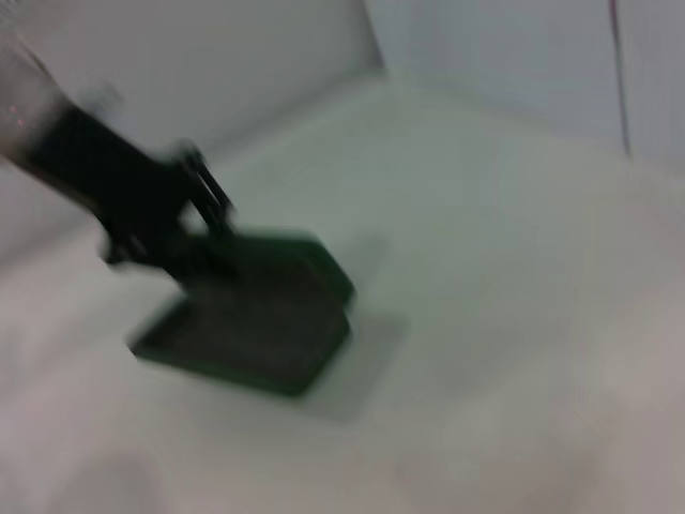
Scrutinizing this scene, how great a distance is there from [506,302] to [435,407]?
93 millimetres

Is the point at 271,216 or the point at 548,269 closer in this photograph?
the point at 548,269

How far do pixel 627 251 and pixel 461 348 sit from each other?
133mm

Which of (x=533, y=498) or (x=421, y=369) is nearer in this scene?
(x=533, y=498)

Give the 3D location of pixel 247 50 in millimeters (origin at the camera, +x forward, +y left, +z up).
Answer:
(831, 130, 265)

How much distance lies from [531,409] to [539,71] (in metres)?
0.357

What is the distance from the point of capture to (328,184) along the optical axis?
2.076 feet

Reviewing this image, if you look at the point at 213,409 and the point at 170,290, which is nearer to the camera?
the point at 213,409

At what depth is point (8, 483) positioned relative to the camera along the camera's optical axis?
1.453ft

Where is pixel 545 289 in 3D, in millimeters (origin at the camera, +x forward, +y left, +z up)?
(432, -130, -21)

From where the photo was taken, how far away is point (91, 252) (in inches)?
26.48

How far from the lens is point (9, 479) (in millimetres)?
445

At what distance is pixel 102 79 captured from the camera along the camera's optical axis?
0.758m

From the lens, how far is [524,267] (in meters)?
0.455

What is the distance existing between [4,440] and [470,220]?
0.386 metres

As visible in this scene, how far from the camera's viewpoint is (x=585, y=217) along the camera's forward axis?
1.559 feet

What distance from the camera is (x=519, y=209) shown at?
0.505 meters
